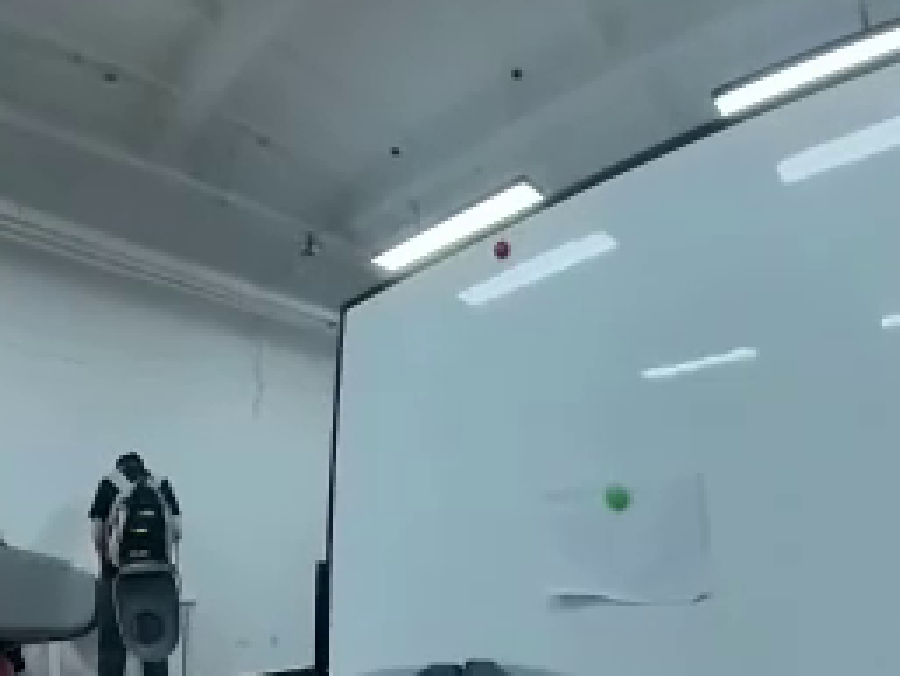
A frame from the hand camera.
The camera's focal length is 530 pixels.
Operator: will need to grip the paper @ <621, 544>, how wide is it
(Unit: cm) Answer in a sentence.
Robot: The paper @ <621, 544> is roughly 14.5 cm across.
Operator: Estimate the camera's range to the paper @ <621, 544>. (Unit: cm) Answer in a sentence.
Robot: Measured from the camera, the paper @ <621, 544> is 60.1 cm away.
